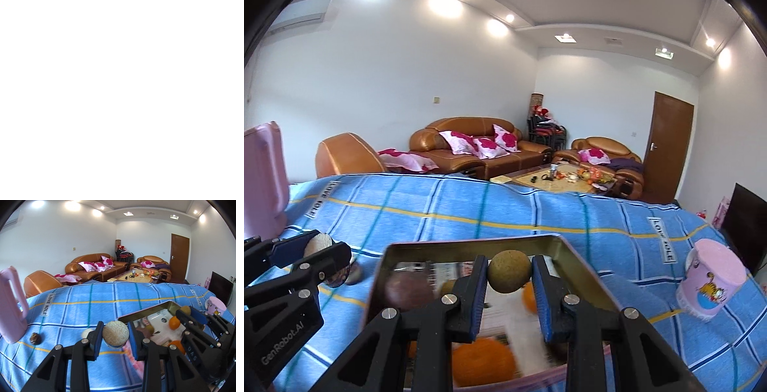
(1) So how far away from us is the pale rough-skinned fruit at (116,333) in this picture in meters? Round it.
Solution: 0.1 metres.
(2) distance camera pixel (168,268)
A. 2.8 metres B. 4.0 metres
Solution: A
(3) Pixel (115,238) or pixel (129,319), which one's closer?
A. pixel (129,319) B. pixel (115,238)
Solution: A
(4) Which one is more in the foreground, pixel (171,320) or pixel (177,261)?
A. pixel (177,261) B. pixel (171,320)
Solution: B
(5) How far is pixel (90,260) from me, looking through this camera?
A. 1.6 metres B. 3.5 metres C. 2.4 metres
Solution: C
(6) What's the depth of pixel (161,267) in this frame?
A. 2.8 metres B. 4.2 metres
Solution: A
